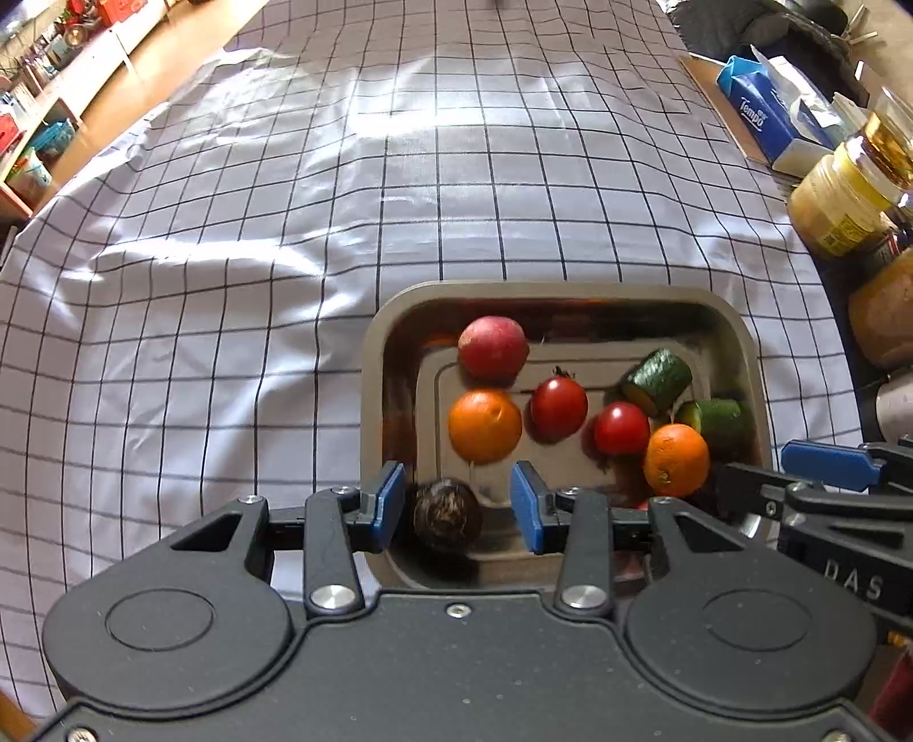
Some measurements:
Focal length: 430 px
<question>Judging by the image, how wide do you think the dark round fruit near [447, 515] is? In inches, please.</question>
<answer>It's about 1.5 inches across.</answer>
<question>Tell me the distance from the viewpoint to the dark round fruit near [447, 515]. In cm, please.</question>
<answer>I'd estimate 21.8 centimeters.</answer>
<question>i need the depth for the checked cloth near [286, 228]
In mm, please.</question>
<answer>About 300 millimeters.</answer>
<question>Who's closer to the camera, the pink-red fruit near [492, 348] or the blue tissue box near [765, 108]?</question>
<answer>The pink-red fruit is closer to the camera.</answer>
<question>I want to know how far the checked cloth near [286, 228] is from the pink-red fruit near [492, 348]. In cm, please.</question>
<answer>That's roughly 19.4 centimeters.</answer>
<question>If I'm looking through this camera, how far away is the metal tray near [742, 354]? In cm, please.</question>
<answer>It's about 24.5 centimeters away.</answer>
